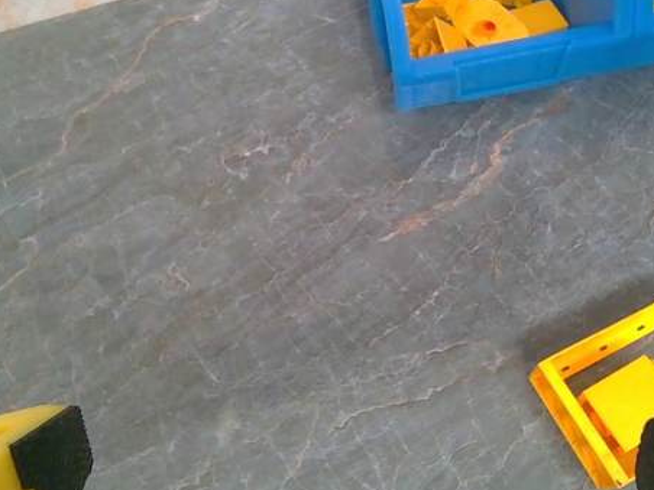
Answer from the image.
Q1. The small orange brick located at (635, 393) is less than 20 cm from camera, true? Write 1 for yes and 0 for no.
A1. 0

Q2. How far back from the lens is the spot at (109, 116), in centimeters?
A2. It's roughly 45.4 cm from the lens.

Q3. I need to know which is nearer the camera, the spot at (498, 284) or the spot at (381, 86).
A3. The spot at (498, 284) is the nearer one.

Q4. How far away from the viewer does the spot at (294, 390) sit, in centimeters?
A4. The camera is 32.9 cm from the spot at (294, 390).

Q5. How much greater is the camera distance to the spot at (430, 347) than to the spot at (630, 434), in centimeters?
A5. By about 6.7 cm.

Q6. Tell me if the spot at (128, 288) is nearer to the camera than 90 cm. Write 1 for yes and 0 for no.
A6. 1

Q7. How far off is the spot at (381, 86) from the small orange brick located at (635, 393), in centimeters?
A7. It comes to 27.0 cm.

